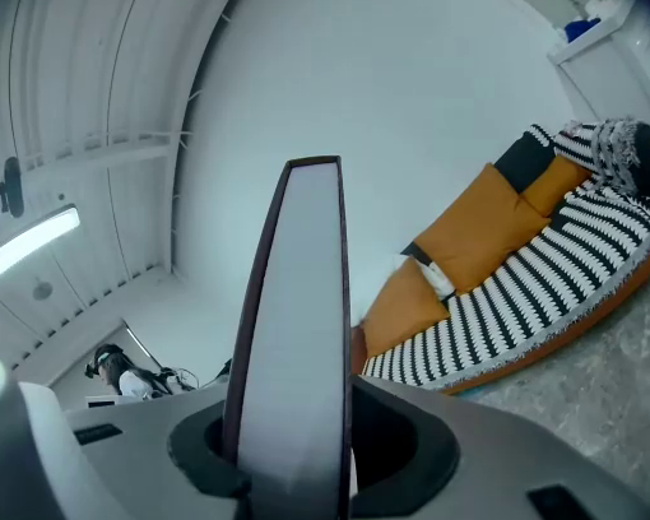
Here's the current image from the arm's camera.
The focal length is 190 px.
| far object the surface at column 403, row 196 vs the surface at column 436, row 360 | the surface at column 403, row 196 |
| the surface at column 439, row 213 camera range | 98.8cm |
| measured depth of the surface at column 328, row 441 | 5.7cm |
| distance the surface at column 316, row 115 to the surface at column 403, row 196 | 70.5cm |
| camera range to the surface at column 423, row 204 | 100.5cm |
